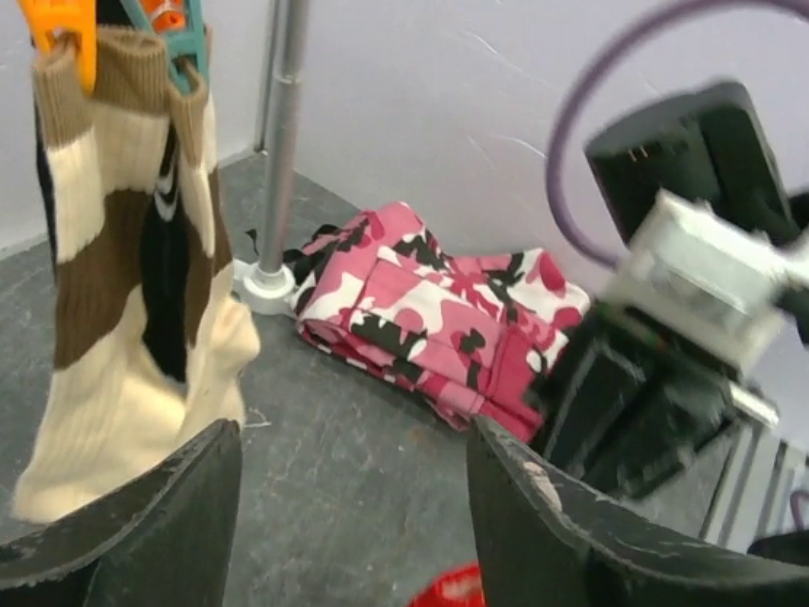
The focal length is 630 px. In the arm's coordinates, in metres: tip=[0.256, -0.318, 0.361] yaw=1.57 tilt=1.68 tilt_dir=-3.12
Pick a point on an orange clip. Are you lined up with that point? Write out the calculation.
Orange clip: at (48, 28)
Going straight down, the gripper lands: below the image
Offset right in the image ≈ -0.103 m
Offset up in the image ≈ 0.115 m
Image right, in the arm's axes = (cos(yaw), sin(yaw)) = (cos(1.57), sin(1.57)) = (0.001, 1.000)
Image up, in the arm's axes = (-sin(yaw), cos(yaw)) = (-1.000, 0.001)
Move = offset right · image right + offset up · image up = -0.103 · (0.001, 1.000) + 0.115 · (-1.000, 0.001) = (-0.115, -0.103) m
New position = tip + move = (0.256, -0.318) + (-0.115, -0.103) = (0.141, -0.421) m
Length of the move = √((-0.115)² + (-0.103)²) = 0.154 m
Lined up (within 0.02 m)? 0.154 ≥ 0.02, so no
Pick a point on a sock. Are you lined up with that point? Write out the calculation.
Sock: at (112, 418)
Going straight down, the gripper lands: below the image
Offset right in the image ≈ -0.098 m
Offset up in the image ≈ 0.116 m
Image right, in the arm's axes = (cos(yaw), sin(yaw)) = (cos(1.57), sin(1.57)) = (0.001, 1.000)
Image up, in the arm's axes = (-sin(yaw), cos(yaw)) = (-1.000, 0.001)
Move = offset right · image right + offset up · image up = -0.098 · (0.001, 1.000) + 0.116 · (-1.000, 0.001) = (-0.116, -0.098) m
New position = tip + move = (0.256, -0.318) + (-0.116, -0.098) = (0.140, -0.416) m
Length of the move = √((-0.116)² + (-0.098)²) = 0.152 m
Lined up (within 0.02 m)? 0.152 ≥ 0.02, so no
